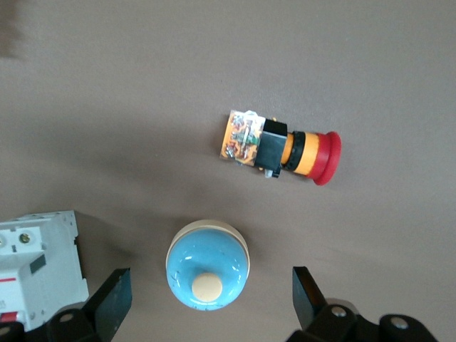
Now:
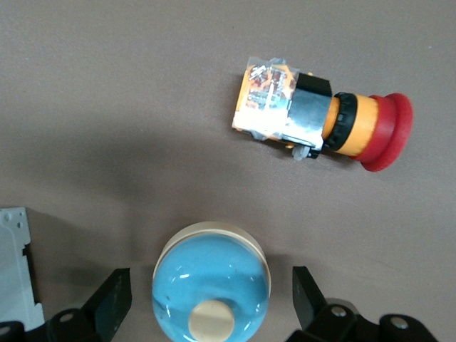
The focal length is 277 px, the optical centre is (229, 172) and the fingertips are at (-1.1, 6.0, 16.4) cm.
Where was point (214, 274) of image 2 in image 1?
[209, 256]
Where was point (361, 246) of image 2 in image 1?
[316, 236]
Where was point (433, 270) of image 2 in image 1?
[369, 253]
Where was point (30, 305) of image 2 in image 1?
[80, 279]
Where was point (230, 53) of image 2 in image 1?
[219, 99]
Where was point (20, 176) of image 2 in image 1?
[70, 188]
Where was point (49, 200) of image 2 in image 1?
[91, 205]
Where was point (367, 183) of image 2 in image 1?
[319, 191]
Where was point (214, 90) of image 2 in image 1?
[208, 126]
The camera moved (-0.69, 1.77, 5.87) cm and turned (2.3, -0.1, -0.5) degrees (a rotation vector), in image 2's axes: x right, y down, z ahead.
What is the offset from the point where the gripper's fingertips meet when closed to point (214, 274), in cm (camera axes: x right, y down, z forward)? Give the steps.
Same point in image 1: (209, 256)
Lens distortion: small
Corrected for the turn = (209, 256) rotated by (-2.3, 0.1, 0.5) degrees = (208, 268)
Parallax in x = 208 - 214 = -6 px, too small to triangulate
Depth by eye: about 12.4 cm
Right of the camera = (x - centre x) * depth / focal length = (214 - 229) * 12.4 / 277 = -0.7 cm
Down from the camera = (y - centre y) * depth / focal length = (274 - 172) * 12.4 / 277 = 4.6 cm
Offset = (right, down, depth) - fingertips = (-0.7, 4.6, 12.4) - (-1.1, 6.0, 16.4) = (0.4, -1.4, -4.0) cm
Between the fingers? no
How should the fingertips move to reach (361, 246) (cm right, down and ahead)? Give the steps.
Same point in image 1: (316, 236)
Lens distortion: small
Corrected for the turn = (316, 236) rotated by (-2.3, 0.1, 0.5) degrees = (317, 249)
Parallax in x = 317 - 361 = -44 px
Pixels from centre = 317 - 229 = 88 px
Depth = (focal length * move right - pixels from centre * move ahead) / parallax = (277 * (-0.69) - 88 * 5.87) / (-44) = (-191.13 - 516.56) / (-44) = -707.69 / (-44) = 16.1 cm
Right of the camera: about 7.8 cm
Down from the camera: about 4.4 cm
Offset = (right, down, depth) - fingertips = (7.8, 4.4, 16.1) - (-1.1, 6.0, 16.4) = (8.9, -1.6, -0.3) cm
Between the fingers? no
